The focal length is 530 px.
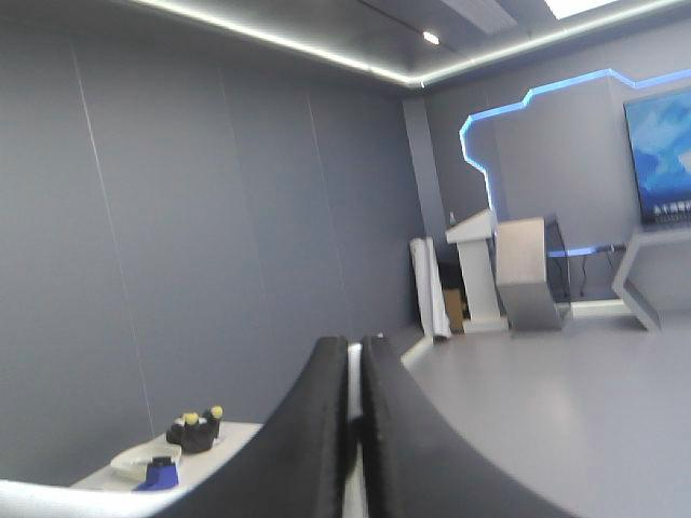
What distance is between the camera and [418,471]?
0.069 m

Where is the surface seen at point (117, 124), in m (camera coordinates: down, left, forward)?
(-0.325, 0.675, 1.593)

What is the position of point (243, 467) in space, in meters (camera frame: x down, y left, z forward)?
(0.031, 0.014, 0.072)

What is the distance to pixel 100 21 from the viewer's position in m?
1.569

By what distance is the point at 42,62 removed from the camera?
142.0cm

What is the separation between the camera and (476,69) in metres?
2.877

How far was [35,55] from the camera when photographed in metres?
1.404

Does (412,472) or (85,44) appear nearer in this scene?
(412,472)

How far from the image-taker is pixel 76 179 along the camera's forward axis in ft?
4.852

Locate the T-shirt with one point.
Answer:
(352,405)

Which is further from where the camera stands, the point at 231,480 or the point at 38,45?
the point at 38,45

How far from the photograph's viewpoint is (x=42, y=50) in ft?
4.666

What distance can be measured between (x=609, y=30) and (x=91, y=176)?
7.677 feet

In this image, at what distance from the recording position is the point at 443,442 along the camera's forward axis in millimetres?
78

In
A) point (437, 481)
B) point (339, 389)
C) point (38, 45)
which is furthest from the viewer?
point (38, 45)

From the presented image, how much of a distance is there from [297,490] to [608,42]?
2.915 m
